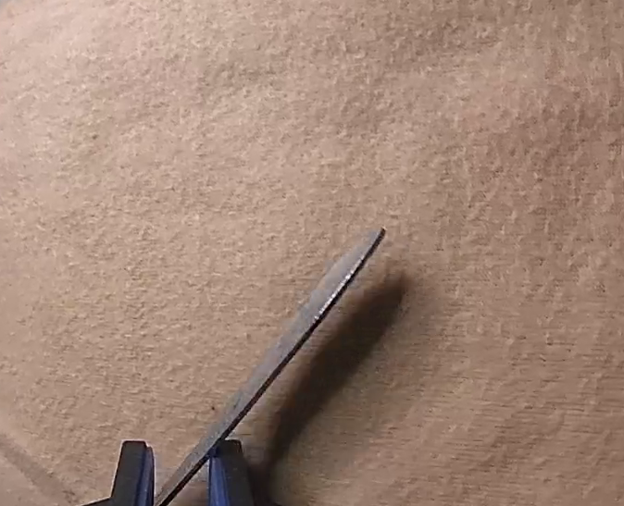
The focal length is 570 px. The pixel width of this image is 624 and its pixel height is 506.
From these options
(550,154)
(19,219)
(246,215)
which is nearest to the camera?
(550,154)

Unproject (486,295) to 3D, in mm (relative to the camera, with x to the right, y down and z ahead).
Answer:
(34, 7, 107)

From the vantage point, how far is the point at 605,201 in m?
0.101

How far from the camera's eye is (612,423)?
0.093m

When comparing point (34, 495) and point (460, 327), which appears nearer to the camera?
point (460, 327)

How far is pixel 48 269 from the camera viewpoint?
0.148 metres

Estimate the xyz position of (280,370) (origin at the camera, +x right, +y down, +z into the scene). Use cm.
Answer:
(-0.6, 2.3, 11.3)

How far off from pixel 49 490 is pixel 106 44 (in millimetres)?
130

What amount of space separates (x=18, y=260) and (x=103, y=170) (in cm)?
3.9

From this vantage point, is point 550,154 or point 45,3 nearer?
point 550,154

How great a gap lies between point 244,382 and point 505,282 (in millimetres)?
58

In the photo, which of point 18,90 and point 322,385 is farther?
point 18,90

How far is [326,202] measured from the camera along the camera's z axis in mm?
122

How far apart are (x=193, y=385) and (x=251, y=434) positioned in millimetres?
18

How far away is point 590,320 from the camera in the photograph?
98mm

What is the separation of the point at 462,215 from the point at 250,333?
0.052m

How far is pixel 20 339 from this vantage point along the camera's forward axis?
14.8cm

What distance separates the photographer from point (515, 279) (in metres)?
0.105

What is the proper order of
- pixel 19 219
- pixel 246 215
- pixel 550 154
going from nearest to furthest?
pixel 550 154
pixel 246 215
pixel 19 219

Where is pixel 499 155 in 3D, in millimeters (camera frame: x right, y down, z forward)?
(38, -20, 110)

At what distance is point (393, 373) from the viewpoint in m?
0.112

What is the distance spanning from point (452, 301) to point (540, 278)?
0.018 m

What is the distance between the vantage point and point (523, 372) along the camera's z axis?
10.2 centimetres
